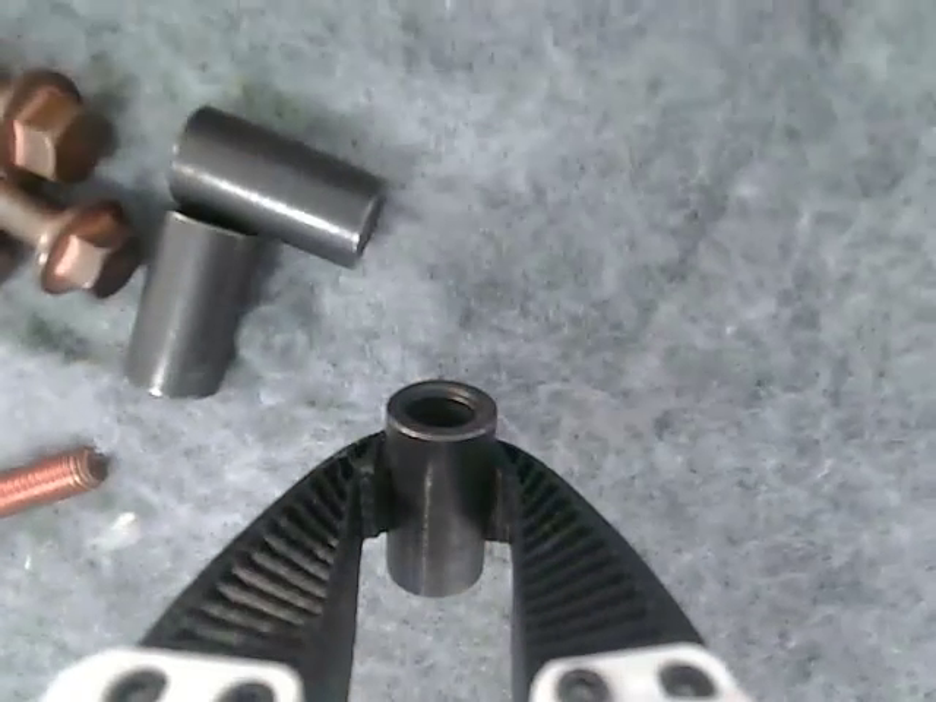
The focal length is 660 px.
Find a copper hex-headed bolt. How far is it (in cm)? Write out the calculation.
Location: (53, 138)
Edge pixels: (56, 73), (56, 180)
Span in pixels = 180 − 73 = 107 px
Actual span ≈ 1.9 cm
Distance from the camera = focal length × actual span ÷ span in pixels = 660 × 1.9 ÷ 107 = 11.7 cm
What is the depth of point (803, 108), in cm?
12.3
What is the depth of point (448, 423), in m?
0.12
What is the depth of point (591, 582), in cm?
9.2
